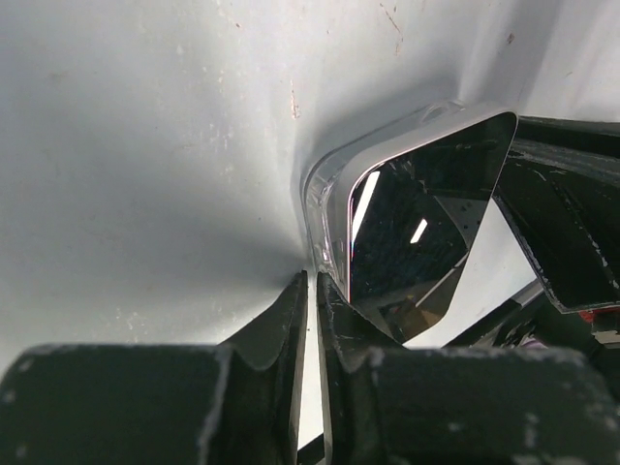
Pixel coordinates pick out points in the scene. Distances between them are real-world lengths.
Euclidean distance the spot at <267, 242> to the spot at <368, 49>	2.7 inches
the spot at <50, 22> to the spot at <366, 80> dist	3.2 inches
camera-nearest of the spot at <50, 22> and the spot at <286, 228>	The spot at <50, 22>
estimated 3D distance, the spot at <286, 228> to the spot at <421, 51>	2.9 inches
the spot at <421, 51>-the spot at <282, 77> closer to camera	The spot at <282, 77>
the spot at <267, 242> depth from viewpoint	5.1 inches
depth to the spot at <366, 80>	4.6 inches
